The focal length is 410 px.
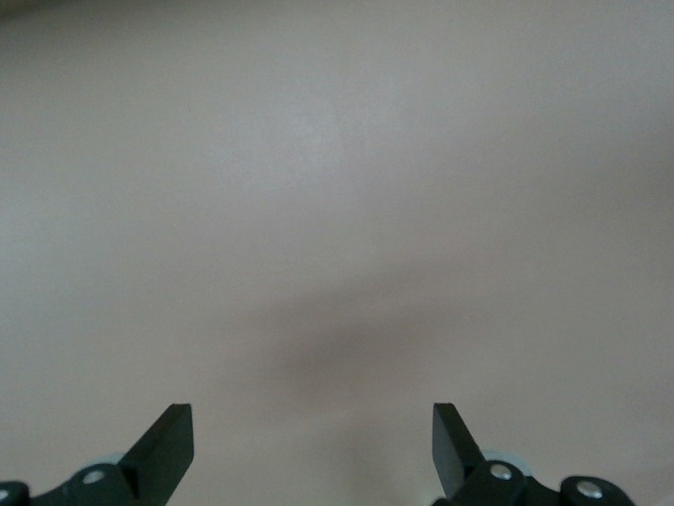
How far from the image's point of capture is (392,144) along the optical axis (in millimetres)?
592

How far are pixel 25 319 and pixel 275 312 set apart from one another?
1.271 ft

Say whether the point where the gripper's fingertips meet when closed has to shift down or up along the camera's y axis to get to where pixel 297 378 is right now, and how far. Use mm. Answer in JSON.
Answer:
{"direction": "down", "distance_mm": 132}

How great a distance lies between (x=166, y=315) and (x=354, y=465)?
38.7 centimetres

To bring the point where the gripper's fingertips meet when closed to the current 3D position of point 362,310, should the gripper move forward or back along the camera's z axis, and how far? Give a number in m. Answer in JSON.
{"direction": "forward", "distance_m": 0.472}

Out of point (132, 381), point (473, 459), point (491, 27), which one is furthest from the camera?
point (132, 381)

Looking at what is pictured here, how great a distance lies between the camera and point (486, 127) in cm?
58.7

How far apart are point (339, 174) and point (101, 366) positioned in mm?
482

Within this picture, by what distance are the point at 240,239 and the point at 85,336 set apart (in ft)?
0.959

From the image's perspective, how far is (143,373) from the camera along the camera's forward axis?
64.6cm

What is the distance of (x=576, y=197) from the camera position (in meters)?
0.604

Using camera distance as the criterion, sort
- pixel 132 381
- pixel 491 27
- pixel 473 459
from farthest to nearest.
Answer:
1. pixel 132 381
2. pixel 491 27
3. pixel 473 459

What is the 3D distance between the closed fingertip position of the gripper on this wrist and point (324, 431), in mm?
546

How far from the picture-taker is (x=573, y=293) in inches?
24.71

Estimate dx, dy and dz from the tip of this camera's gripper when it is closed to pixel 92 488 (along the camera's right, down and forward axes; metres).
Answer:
(-0.052, -0.005, -0.063)

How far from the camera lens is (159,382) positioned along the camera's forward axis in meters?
0.649

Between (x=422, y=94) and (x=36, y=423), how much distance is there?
0.787 meters

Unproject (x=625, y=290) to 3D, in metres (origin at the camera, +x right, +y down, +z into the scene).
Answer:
(0.440, 0.051, 0.625)

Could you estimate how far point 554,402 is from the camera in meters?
0.650

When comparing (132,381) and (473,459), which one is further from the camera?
(132,381)

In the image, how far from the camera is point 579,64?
57.1 centimetres

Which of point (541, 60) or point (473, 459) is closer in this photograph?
point (473, 459)

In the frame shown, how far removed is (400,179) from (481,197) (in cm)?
12.4

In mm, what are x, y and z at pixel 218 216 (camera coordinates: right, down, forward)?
(-182, -61, 611)

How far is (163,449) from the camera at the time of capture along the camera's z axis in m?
0.130

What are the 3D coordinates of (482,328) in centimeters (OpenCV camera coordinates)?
(22.2, 11.0, 63.4)

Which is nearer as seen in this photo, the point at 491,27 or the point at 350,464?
the point at 491,27
